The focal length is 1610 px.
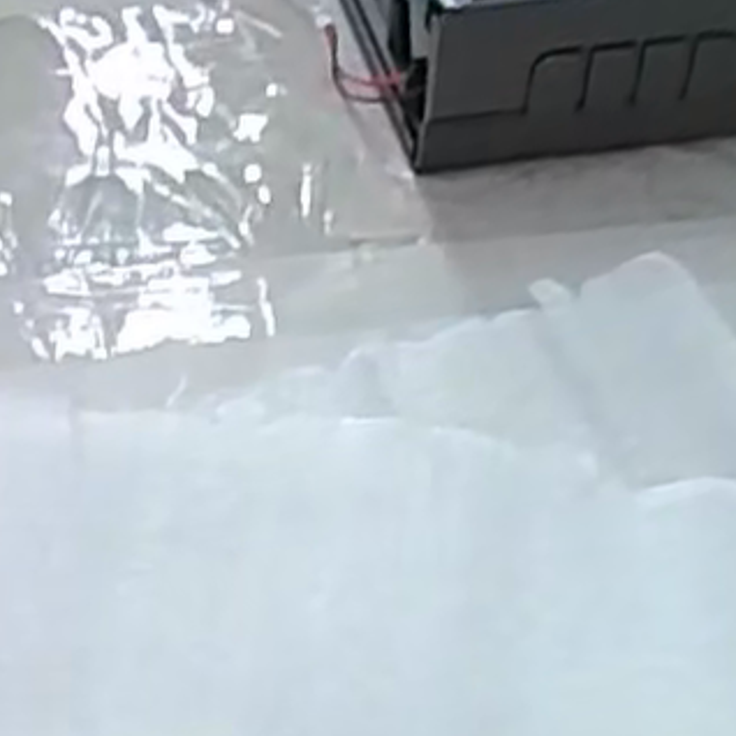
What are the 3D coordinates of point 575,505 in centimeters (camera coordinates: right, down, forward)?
(4.7, 3.2, 36.9)

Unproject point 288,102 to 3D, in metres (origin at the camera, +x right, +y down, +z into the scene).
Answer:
(-0.025, -0.083, 0.512)

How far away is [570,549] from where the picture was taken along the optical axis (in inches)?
14.24

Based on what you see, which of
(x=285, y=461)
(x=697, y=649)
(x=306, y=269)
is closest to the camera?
(x=697, y=649)

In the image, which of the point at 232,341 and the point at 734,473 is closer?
the point at 734,473

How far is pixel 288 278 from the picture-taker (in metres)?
0.44

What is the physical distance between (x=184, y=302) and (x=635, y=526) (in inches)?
5.46

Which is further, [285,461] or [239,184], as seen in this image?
[239,184]

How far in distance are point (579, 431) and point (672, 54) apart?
135mm

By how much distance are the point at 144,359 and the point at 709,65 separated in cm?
18.4

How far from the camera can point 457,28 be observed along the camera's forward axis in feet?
1.47

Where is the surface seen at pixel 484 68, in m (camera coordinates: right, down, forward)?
(0.032, -0.083, 0.458)

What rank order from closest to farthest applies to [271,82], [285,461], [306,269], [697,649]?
[697,649], [285,461], [306,269], [271,82]

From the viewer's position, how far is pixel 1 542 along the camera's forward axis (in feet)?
1.16

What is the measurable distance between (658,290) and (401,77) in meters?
0.12

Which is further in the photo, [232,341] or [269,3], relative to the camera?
[269,3]

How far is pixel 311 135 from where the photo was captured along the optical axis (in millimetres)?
501

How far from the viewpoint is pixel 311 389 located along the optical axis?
0.39m

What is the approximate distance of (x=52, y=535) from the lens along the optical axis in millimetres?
359

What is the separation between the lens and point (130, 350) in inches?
16.53

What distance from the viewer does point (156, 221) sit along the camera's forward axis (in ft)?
1.52

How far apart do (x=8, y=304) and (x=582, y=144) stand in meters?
0.18

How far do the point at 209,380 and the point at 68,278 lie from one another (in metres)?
0.06
